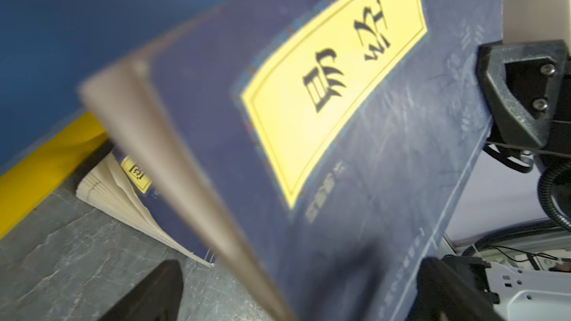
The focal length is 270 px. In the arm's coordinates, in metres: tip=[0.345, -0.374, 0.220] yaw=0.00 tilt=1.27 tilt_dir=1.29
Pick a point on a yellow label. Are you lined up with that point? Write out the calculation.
Yellow label: at (342, 120)
Going straight down, the gripper lands at: (292, 278)
Error right in the image ≈ -0.021 m, ignoring height (the point only appears right of the landing spot because of the viewpoint)
Error up in the image ≈ 0.027 m
Image right, in the arm's axes = (cos(yaw), sin(yaw)) = (cos(0.00), sin(0.00)) = (1.000, 0.000)
Image up, in the arm's axes = (-sin(yaw), cos(yaw)) = (0.000, 1.000)
Move = error right · image right + error up · image up = -0.021 · (1.000, 0.000) + 0.027 · (0.000, 1.000) = (-0.021, 0.027) m
Goal = tip + move = (0.345, -0.374) + (-0.021, 0.027) = (0.324, -0.347) m
Length of the move = √((-0.021)² + 0.027²) = 0.034 m
Lined up (within 0.02 m)? 0.034 ≥ 0.02, so no
